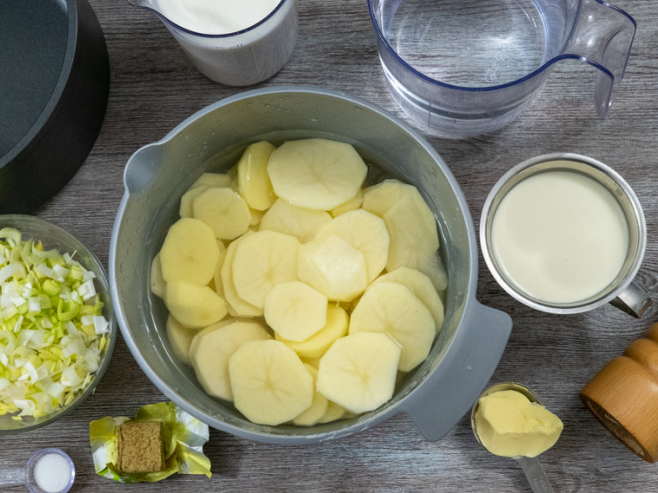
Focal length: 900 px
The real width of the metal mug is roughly 10 centimetres.
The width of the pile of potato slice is 18 centimetres.
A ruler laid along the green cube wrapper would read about 8 centimetres.
